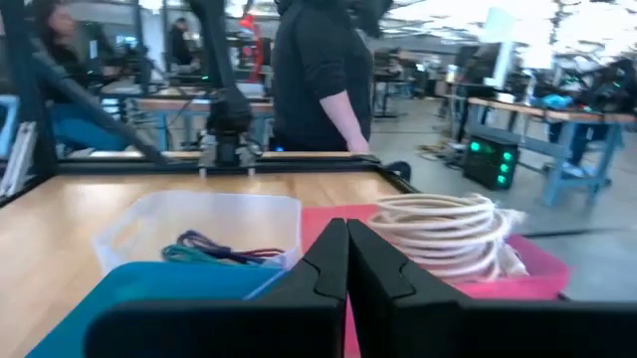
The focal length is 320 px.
Distance of point (563, 98) relative to point (496, 87) (m)? Roughly is fine. Answer in JSON.
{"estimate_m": 1.2}

Would you say point (374, 15) or point (534, 218) is farther from the camera? Answer in JSON.
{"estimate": "point (534, 218)"}

Find the distance between point (496, 87) and the camera. Use m. Roughly is fine. Answer in JSON.
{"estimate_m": 4.0}

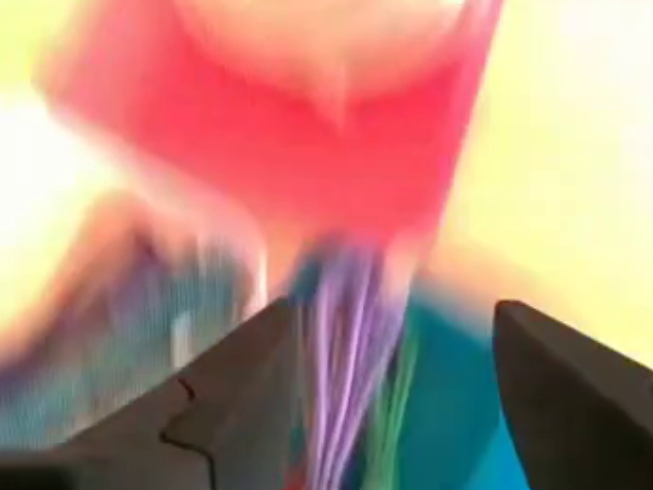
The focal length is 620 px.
Distance of point (337, 451) relative to point (212, 432) (m)? Roughly is fine. Answer in JSON.
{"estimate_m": 0.2}

Find the distance between point (12, 409) and the camera. Use m. Roughly is fine. Answer in JSON.
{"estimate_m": 0.3}

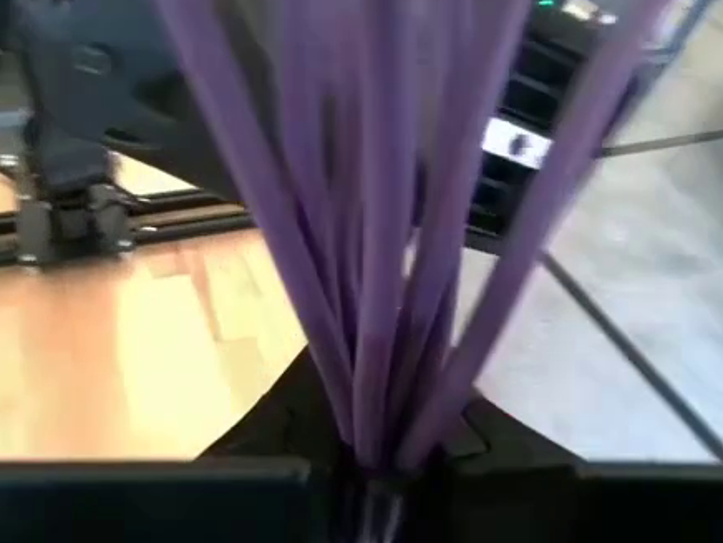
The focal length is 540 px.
Distance of point (637, 452) relative to point (125, 274) (m)? Roughly is fine. Answer in JSON.
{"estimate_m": 1.6}

Find the distance between point (35, 379) and the camera. Use m. Roughly is fine. Answer in JSON.
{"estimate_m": 0.5}

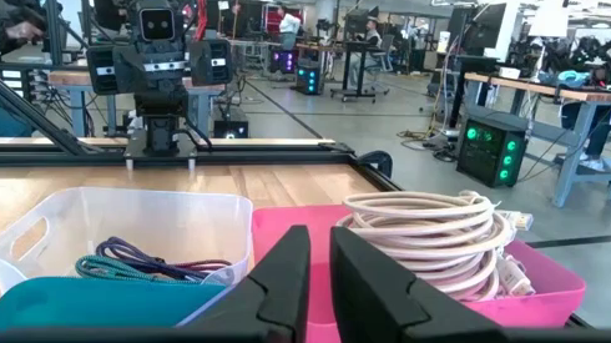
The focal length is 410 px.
Distance of point (110, 245) relative to point (409, 25) (m)? Roughly is fine. Answer in JSON.
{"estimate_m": 5.6}

Find the distance between point (301, 33) and the camera. Use m. Roughly is fine. Answer in JSON.
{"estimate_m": 5.4}

